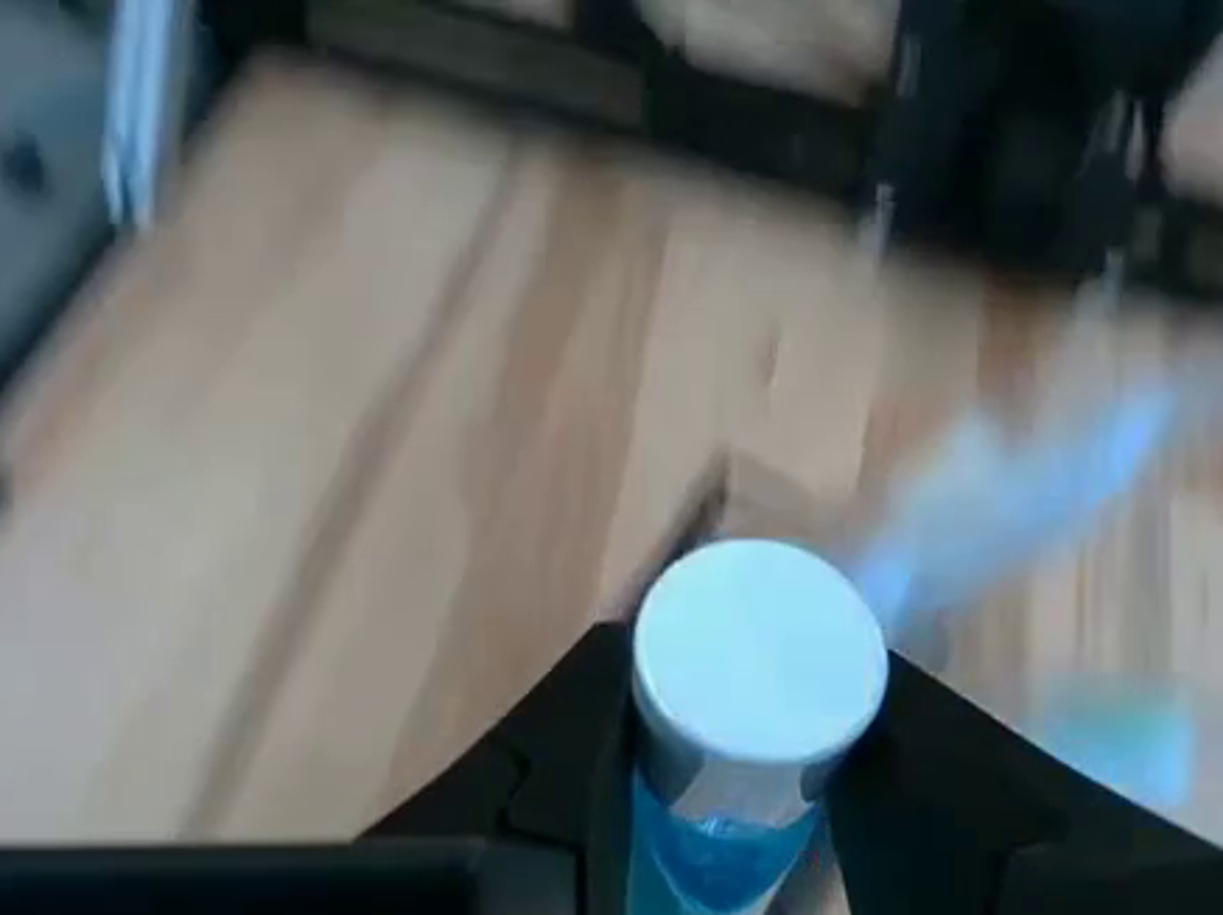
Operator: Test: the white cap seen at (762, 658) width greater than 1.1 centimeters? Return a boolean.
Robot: true
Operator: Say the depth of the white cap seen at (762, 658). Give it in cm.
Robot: 8.1 centimeters
